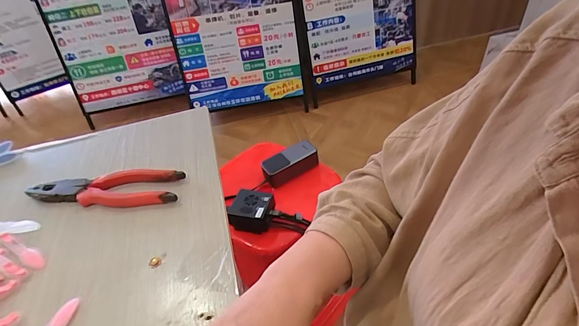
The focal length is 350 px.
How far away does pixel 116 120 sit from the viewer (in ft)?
6.625

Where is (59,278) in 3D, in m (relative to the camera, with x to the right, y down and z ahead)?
(-0.224, 0.113, 0.337)

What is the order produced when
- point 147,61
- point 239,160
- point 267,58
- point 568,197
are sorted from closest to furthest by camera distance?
point 568,197
point 239,160
point 267,58
point 147,61

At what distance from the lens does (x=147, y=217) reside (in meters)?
0.379

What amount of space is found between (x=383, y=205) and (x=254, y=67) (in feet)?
4.799

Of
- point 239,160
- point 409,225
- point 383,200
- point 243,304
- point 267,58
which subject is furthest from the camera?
point 267,58

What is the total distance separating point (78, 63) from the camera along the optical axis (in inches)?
75.71

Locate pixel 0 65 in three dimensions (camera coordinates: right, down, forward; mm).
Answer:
(-1814, -610, 2165)

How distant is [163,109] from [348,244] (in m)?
1.959

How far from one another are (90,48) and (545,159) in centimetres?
214.7

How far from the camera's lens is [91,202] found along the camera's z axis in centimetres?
39.8

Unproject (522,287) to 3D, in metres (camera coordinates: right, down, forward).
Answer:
(0.117, 0.063, 0.174)

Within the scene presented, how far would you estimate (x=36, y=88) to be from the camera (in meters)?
2.277

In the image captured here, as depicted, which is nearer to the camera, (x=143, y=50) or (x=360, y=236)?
(x=360, y=236)

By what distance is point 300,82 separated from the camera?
1.733m

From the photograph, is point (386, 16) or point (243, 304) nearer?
point (243, 304)

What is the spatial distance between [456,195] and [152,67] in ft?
6.327

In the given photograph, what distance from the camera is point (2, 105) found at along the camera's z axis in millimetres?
2054

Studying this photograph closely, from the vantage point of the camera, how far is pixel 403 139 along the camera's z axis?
347 mm

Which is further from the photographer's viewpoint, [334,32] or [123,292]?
[334,32]

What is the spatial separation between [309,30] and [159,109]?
99.3 centimetres

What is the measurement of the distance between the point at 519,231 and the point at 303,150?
587 mm

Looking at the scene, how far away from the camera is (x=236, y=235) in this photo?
0.673 meters
